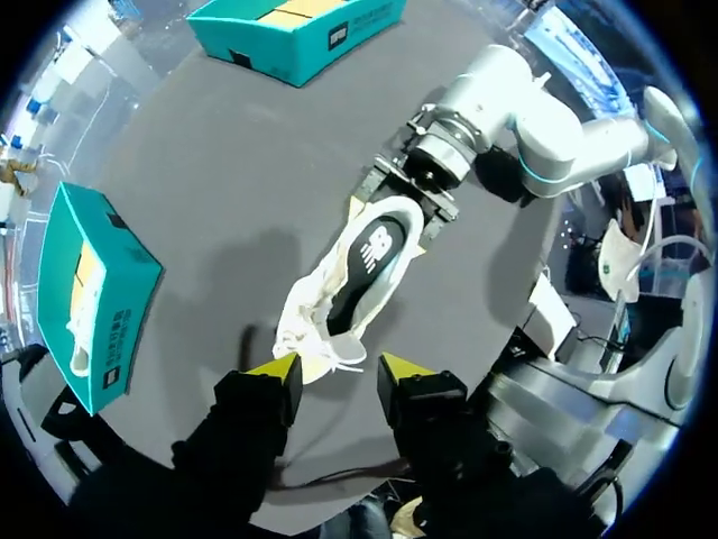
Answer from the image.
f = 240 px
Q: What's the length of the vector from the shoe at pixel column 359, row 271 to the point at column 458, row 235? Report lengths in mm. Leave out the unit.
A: 189
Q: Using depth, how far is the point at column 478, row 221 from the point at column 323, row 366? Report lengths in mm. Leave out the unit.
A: 347
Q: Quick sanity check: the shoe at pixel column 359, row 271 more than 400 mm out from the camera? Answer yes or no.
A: No
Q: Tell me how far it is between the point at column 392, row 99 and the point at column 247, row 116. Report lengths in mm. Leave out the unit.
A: 261
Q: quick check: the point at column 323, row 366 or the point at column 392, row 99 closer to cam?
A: point at column 323, row 366
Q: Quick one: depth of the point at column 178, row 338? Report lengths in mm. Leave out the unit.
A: 327
